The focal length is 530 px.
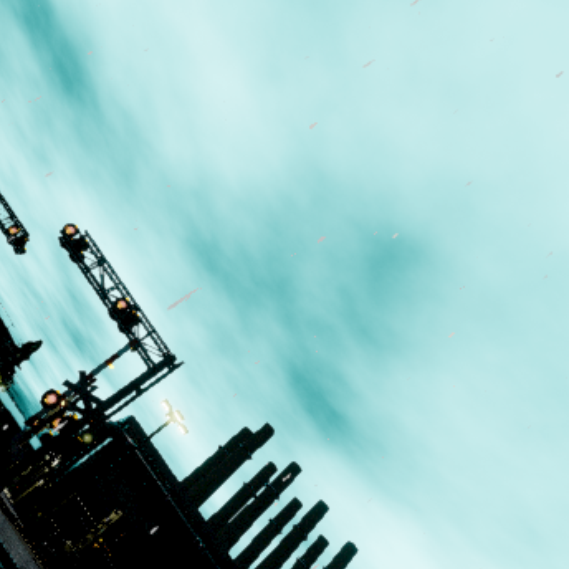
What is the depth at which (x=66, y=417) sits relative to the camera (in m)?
20.8

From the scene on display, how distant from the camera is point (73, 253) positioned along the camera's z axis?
82.6 ft

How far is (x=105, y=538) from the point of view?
27135 millimetres

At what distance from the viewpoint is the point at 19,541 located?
1990 cm

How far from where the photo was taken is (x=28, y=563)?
688 inches
